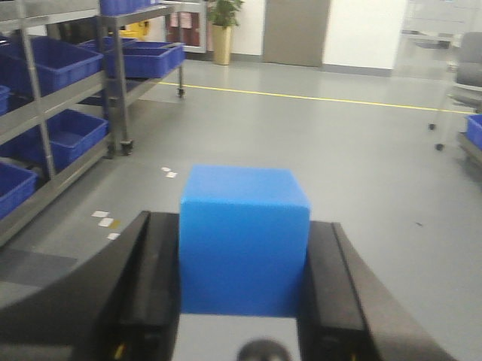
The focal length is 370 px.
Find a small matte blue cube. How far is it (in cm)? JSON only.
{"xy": [245, 225], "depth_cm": 9.3}
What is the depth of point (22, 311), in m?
0.065
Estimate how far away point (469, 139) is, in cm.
232.8
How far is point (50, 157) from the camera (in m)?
1.768
